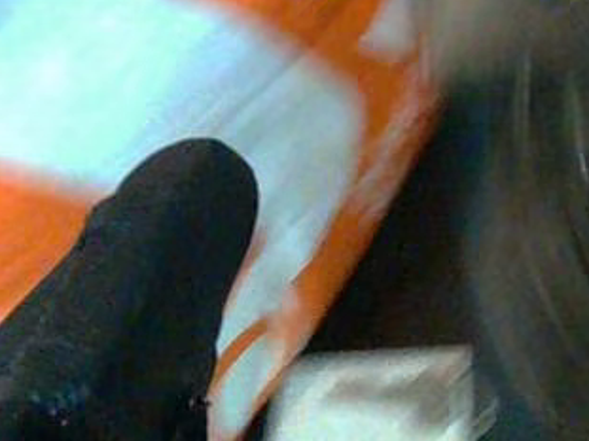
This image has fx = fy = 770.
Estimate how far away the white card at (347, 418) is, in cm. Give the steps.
True size ≈ 8.5 cm
Edges: (269, 422), (471, 414)
Size in the image = √((471 - 269)² + (422 - 414)²) = 202 px
Depth = focal length · true size / size in the image = 770 · 8.5 / 202 = 32.4 cm
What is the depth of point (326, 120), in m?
0.308
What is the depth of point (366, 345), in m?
0.345
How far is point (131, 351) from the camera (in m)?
0.065
